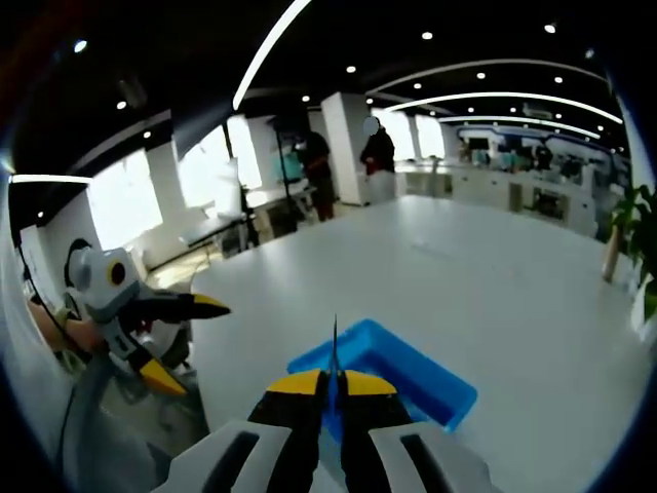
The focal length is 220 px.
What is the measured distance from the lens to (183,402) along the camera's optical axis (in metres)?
0.212

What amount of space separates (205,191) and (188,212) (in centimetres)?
50.8

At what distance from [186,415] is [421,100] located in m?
5.564

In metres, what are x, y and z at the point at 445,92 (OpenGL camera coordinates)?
(2.413, 3.613, -3.063)

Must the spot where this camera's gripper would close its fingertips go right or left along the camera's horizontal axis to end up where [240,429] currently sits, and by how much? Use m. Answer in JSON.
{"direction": "left", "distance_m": 0.031}

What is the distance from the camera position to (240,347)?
327mm

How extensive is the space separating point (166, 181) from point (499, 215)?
4.555 metres

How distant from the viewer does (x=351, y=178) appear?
3804 mm

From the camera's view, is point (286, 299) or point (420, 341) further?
point (286, 299)

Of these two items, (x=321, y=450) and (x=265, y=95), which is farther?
(x=265, y=95)

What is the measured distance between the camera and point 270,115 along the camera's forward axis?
137.13 inches

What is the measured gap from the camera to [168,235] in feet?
10.751

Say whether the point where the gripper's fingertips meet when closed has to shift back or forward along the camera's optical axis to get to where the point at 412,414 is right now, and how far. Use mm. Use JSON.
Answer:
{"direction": "forward", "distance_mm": 57}

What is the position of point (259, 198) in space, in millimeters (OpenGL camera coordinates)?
(-901, 815, -2552)

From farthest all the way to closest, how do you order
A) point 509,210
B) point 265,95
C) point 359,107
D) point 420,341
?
1. point 359,107
2. point 265,95
3. point 509,210
4. point 420,341

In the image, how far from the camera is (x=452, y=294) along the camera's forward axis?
0.354 m

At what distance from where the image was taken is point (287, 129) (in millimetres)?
1657

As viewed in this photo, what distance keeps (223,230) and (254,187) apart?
11.492ft

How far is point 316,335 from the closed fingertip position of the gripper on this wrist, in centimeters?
21.6

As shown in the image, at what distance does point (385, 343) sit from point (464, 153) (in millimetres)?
5244

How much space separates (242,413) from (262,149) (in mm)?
4382

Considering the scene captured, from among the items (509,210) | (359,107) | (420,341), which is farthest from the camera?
(359,107)

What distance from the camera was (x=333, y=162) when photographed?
13.192ft

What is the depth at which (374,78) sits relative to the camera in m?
2.772

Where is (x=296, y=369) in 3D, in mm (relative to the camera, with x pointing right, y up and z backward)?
(-38, -116, -218)

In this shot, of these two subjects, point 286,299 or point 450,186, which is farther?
point 450,186

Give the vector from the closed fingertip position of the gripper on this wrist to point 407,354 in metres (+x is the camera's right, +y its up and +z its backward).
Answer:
(0.081, -0.040, -0.092)
